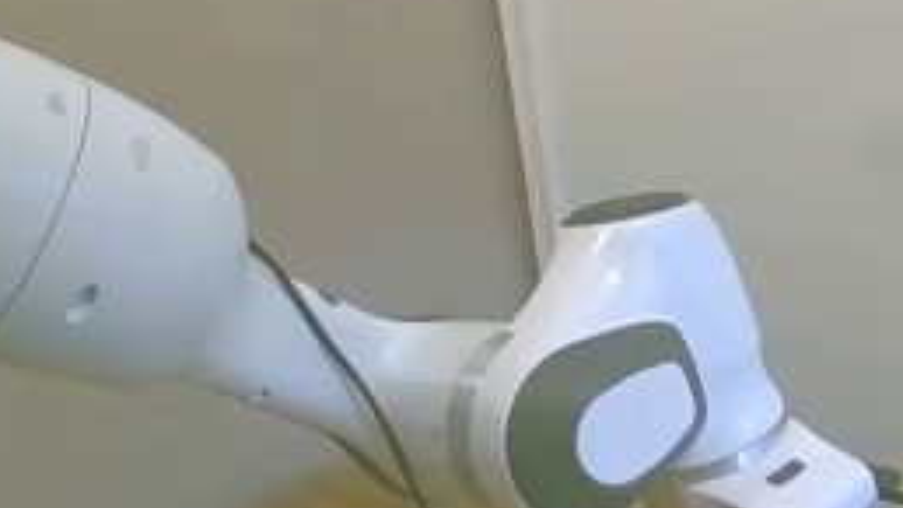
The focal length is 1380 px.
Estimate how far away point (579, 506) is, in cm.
61.0
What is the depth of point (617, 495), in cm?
61.4
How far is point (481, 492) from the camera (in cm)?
63.2
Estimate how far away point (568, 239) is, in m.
0.66
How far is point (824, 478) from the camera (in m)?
0.67
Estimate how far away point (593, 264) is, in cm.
64.5
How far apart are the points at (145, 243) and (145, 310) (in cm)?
2.4
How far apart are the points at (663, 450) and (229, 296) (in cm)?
21.1
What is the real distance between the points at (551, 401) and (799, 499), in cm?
14.1
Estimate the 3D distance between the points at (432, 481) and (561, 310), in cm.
10.9
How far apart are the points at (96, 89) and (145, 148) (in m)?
0.03
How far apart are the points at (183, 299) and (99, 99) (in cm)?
7.5
